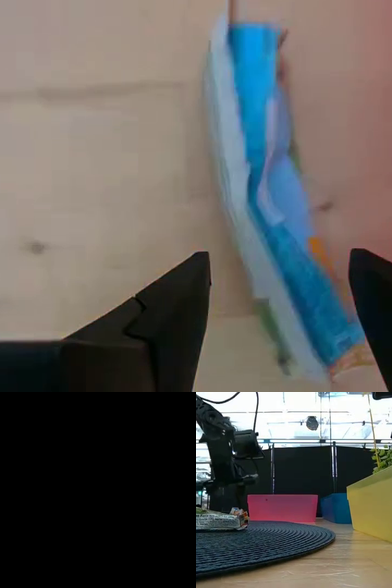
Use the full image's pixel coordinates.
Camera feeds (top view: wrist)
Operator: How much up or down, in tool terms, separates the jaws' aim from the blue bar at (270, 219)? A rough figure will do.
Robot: up 1 cm
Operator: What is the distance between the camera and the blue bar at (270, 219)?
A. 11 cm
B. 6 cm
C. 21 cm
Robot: A. 11 cm
